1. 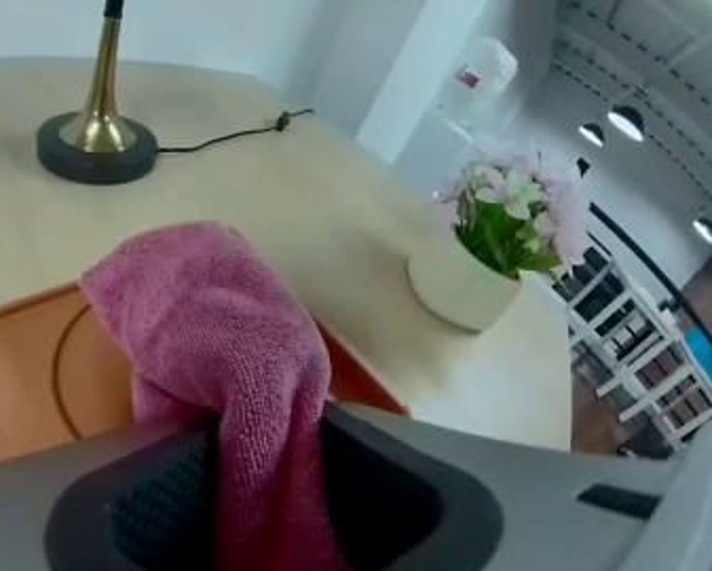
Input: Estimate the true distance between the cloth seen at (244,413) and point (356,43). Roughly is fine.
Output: about 1191 millimeters
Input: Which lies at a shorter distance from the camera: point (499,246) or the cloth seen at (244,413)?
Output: the cloth seen at (244,413)
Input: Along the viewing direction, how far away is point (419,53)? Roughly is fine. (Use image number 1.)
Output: about 991 millimeters
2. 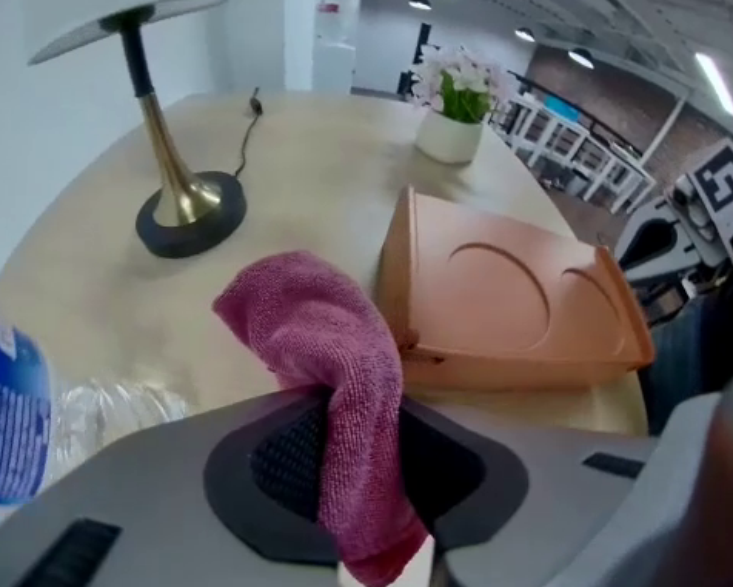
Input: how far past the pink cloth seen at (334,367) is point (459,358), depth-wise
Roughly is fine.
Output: about 34 millimeters
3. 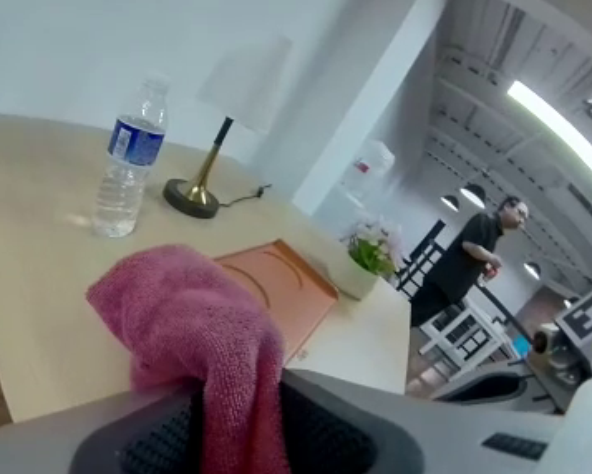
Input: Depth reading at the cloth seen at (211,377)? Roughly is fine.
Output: about 83 millimeters
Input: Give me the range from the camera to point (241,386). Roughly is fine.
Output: about 84 millimeters
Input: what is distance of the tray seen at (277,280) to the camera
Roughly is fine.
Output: about 337 millimeters
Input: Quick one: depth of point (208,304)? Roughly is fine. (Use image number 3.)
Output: about 99 millimeters
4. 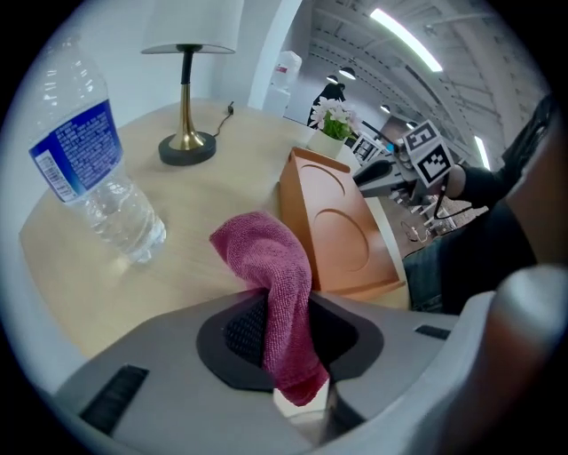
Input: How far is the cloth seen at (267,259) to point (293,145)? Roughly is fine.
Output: about 447 millimeters
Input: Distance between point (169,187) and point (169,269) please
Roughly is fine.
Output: about 144 millimeters
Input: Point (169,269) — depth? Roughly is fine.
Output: about 127 millimeters
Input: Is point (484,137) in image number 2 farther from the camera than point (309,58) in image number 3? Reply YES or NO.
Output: NO
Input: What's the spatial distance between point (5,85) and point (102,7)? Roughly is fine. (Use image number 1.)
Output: about 293 millimeters
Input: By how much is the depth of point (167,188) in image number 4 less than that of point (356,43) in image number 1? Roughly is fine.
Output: 737 millimeters
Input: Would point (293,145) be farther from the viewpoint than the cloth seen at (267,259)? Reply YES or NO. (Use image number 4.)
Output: YES
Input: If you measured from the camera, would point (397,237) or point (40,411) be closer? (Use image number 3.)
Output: point (40,411)
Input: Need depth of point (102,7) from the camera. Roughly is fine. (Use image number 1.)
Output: about 344 millimeters
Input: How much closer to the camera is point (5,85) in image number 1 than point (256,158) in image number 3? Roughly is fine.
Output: 1106 millimeters
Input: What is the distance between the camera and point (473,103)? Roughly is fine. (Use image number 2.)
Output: about 280 millimeters
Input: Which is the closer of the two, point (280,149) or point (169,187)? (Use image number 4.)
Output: point (169,187)
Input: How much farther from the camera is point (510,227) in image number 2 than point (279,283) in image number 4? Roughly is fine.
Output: 92 millimeters
